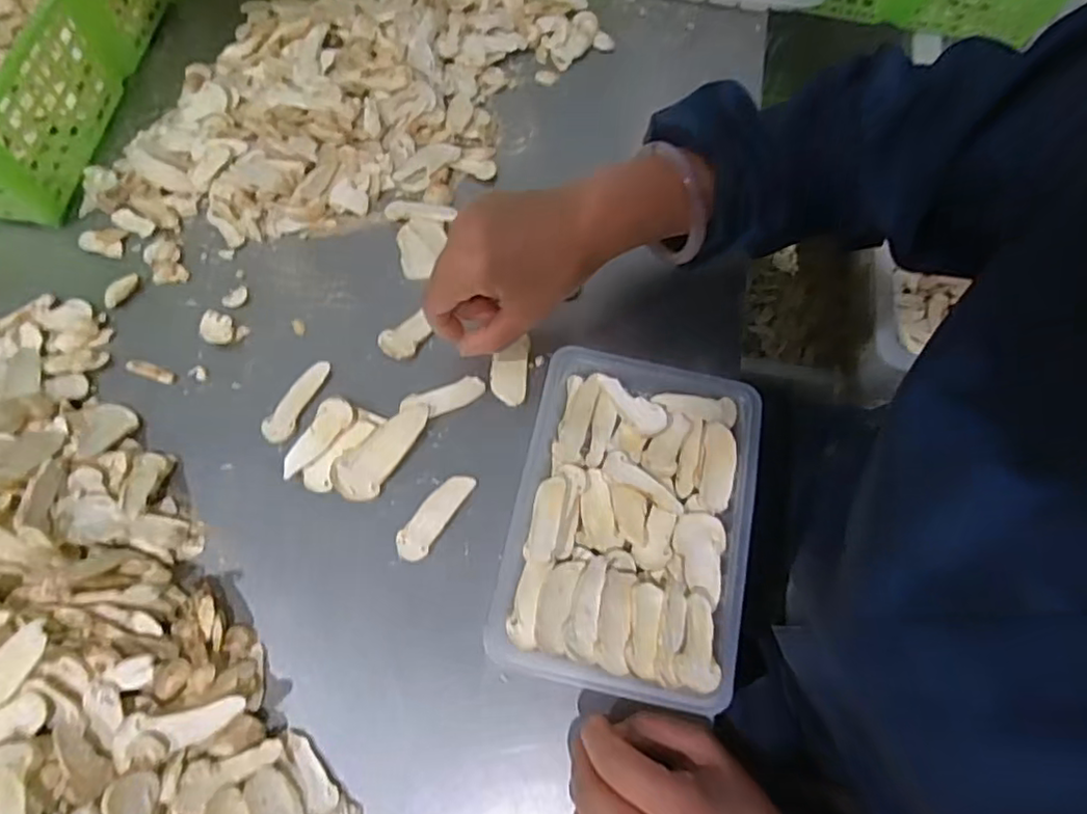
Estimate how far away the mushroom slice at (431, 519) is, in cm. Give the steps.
Opposite edges: (462, 475), (403, 560)
True size: about 6.7 cm
Size in the image = sqrt((462 - 403)^2 + (560 - 475)^2) = 103 px
Focal length: about 640 px
Distance from the camera = focal length * true size / size in the image = 640 * 6.7 / 103 = 41.6 cm
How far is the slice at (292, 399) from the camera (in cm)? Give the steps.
Opposite edges: (330, 364), (266, 440)
True size: about 7.0 cm
Size in the image = sqrt((330 - 266)^2 + (440 - 364)^2) = 99 px
Distance from the camera = focal length * true size / size in the image = 640 * 7.0 / 99 = 45.3 cm
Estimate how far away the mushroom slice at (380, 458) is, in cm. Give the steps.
Opposite edges: (414, 404), (346, 499)
True size: about 7.8 cm
Size in the image = sqrt((414 - 346)^2 + (499 - 404)^2) = 117 px
Distance from the camera = focal length * true size / size in the image = 640 * 7.8 / 117 = 42.7 cm
